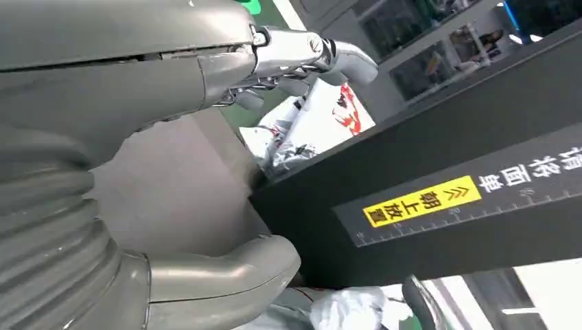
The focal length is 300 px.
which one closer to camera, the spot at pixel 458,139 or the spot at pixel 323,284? the spot at pixel 458,139
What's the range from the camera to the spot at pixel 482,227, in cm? 21.3 centimeters
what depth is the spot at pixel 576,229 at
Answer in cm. 18.6 centimeters
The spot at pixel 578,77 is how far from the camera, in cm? 15.7 centimeters
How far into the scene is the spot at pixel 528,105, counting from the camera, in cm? 17.1 centimeters
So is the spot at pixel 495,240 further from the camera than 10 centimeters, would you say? yes
